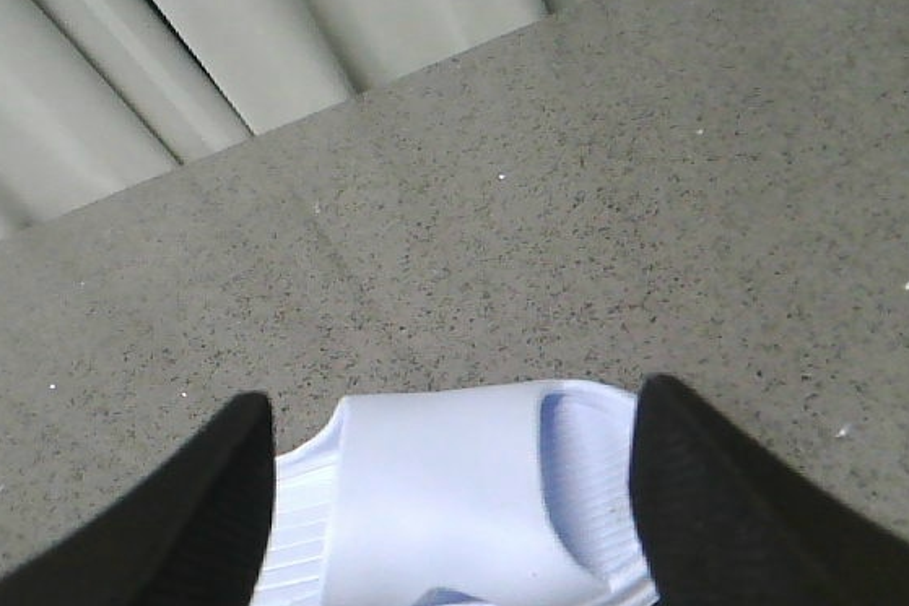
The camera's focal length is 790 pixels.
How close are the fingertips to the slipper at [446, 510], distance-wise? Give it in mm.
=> 169 mm
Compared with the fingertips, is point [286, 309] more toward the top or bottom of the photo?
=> top
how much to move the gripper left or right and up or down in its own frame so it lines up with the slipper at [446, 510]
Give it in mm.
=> left: 2 mm, down: 116 mm
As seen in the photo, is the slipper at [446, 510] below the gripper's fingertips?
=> yes
